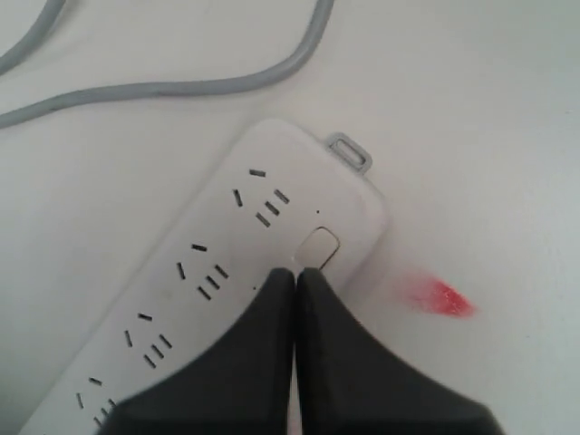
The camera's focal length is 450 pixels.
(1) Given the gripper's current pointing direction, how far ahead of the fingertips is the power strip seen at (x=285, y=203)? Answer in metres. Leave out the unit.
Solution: 0.068
